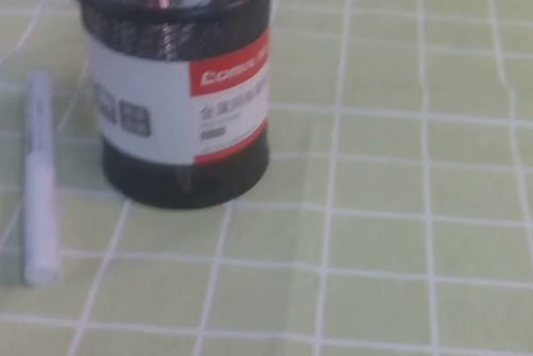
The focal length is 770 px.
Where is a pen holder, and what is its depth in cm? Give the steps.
Location: (179, 73)
Edge pixels: (91, 71), (268, 71)
Apparent span = 268 - 91 = 177 px
Real span ~ 7.5 cm
Distance = focal length * real span / apparent span = 770 * 7.5 / 177 = 32.6 cm
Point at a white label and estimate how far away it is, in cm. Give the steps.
Location: (172, 112)
Edge pixels: (95, 100), (267, 97)
Apparent span = sqrt((267 - 95)**2 + (100 - 97)**2) = 172 px
Real span ~ 7.6 cm
Distance = focal length * real span / apparent span = 770 * 7.6 / 172 = 34.0 cm
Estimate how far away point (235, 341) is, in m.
0.308
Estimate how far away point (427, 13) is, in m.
0.506
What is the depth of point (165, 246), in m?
0.344
